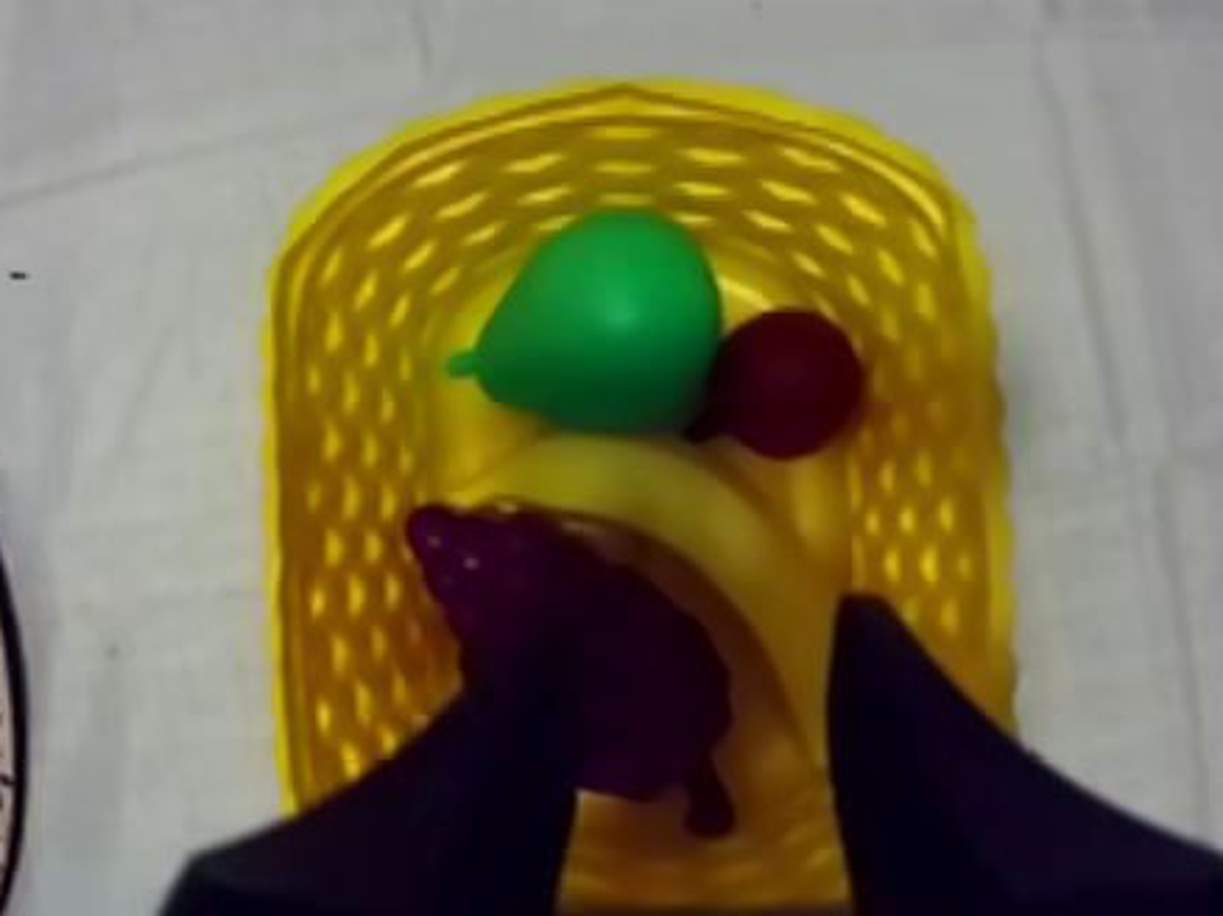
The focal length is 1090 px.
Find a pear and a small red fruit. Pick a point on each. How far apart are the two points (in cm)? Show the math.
Pear: pixel (601, 314), depth ≈ 30.0 cm
Small red fruit: pixel (786, 383), depth ≈ 31.7 cm
Gap in the image plane ≈ 5.5 cm
Depth gap = 31.7 - 30.0 = 1.7 cm
Distance = sqrt(gap in the image plane^2 + depth gap^2) = sqrt(5.5^2 + 1.7^2) = 5.8 cm
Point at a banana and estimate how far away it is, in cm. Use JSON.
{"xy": [730, 537], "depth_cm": 31.5}
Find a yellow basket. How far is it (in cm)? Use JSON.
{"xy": [339, 370], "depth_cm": 27.8}
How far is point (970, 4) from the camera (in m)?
0.383
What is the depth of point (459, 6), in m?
0.371
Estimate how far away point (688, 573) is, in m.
0.321
